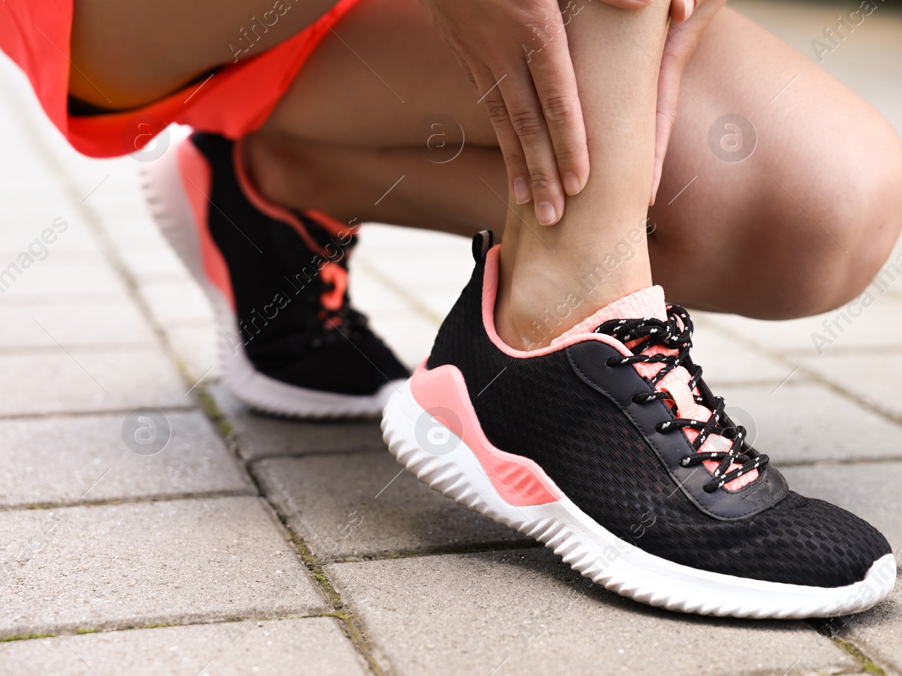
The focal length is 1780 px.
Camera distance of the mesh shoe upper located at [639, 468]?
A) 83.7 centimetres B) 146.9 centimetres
A) 83.7 centimetres
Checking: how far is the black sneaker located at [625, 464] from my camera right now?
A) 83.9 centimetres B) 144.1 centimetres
A) 83.9 centimetres
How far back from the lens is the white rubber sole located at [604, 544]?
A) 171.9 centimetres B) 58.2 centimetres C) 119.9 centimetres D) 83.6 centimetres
D) 83.6 centimetres
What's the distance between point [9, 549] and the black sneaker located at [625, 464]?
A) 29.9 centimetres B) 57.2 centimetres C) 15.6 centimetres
A) 29.9 centimetres
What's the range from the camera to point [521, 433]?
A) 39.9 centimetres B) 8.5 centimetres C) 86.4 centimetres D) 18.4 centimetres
C) 86.4 centimetres
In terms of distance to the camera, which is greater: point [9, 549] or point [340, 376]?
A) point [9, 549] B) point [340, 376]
B) point [340, 376]
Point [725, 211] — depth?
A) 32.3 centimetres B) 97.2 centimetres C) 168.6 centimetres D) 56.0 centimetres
B) 97.2 centimetres
